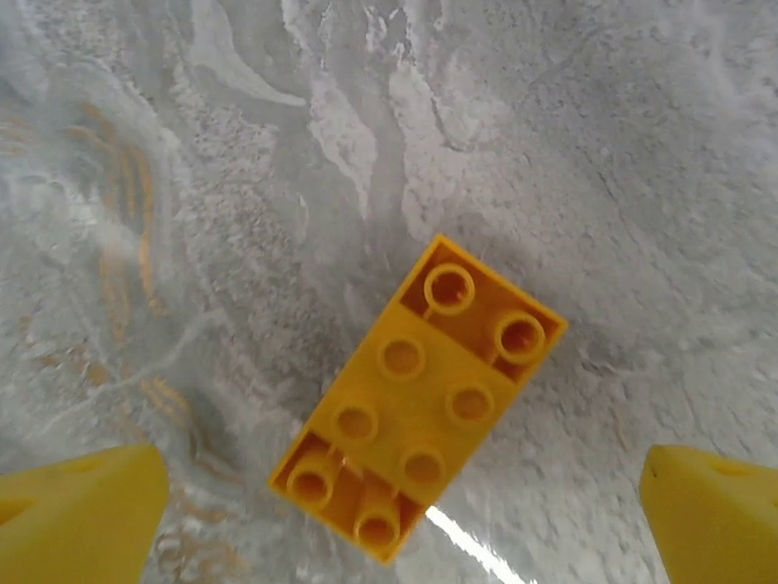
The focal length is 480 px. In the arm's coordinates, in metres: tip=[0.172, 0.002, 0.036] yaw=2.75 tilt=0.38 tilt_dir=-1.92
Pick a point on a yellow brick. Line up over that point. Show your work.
Yellow brick: at (419, 394)
Going straight down, the gripper lands at: (401, 467)
Error right in the picture ≈ 0.004 m
Error up in the picture ≈ 0.015 m
Picture right, in the arm's axes = (cos(yaw), sin(yaw)) = (cos(2.75), sin(2.75)) = (-0.924, 0.382)
Picture up, in the arm's axes = (-sin(yaw), cos(yaw)) = (-0.382, -0.924)
Move = error right × picture right + error up × picture up = 0.004 × (-0.924, 0.382) + 0.015 × (-0.382, -0.924) = (-0.009, -0.012) m
Target = tip + move = (0.172, 0.002) + (-0.009, -0.012) = (0.163, -0.010) m
Distance to move = √((-0.009)² + (-0.012)²) = 0.015 m
Lined up to begin with (within 0.02 m)? 0.015 < 0.02, so yes
